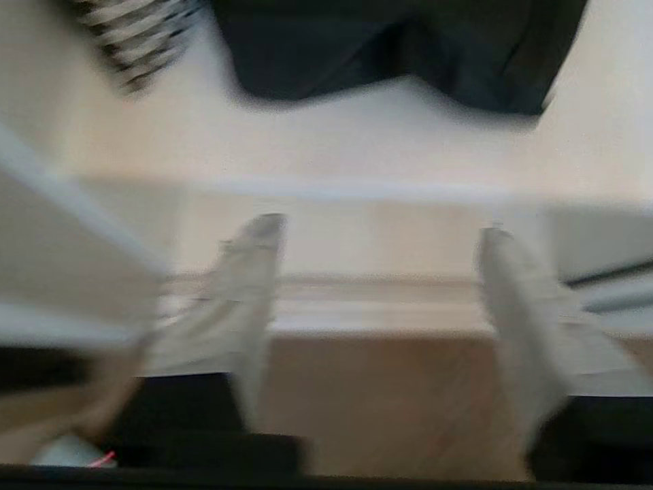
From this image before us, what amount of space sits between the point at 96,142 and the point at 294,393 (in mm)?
615

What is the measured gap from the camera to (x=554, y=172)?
429 millimetres

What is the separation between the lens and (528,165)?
0.428 meters

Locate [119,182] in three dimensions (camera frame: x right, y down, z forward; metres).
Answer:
(-0.179, -0.054, 0.392)

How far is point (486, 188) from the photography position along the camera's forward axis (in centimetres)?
41.8

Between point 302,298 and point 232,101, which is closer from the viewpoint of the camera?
point 232,101

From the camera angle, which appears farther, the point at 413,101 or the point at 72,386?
the point at 72,386

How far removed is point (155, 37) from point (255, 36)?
0.295ft

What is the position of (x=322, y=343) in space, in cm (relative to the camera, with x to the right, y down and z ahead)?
(-0.8, 19.7, 88.8)

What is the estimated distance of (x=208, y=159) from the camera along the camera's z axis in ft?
1.300

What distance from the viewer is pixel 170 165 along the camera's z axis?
0.391 meters

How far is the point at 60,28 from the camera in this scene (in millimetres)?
360

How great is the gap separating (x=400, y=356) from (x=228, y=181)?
630 millimetres

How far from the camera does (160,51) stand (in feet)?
1.240

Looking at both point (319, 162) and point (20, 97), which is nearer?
point (20, 97)

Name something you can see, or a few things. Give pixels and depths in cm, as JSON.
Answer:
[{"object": "soft black fabric bag", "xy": [394, 47], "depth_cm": 35.3}]

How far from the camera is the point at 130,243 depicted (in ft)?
1.786

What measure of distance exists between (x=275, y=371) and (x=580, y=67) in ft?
2.281
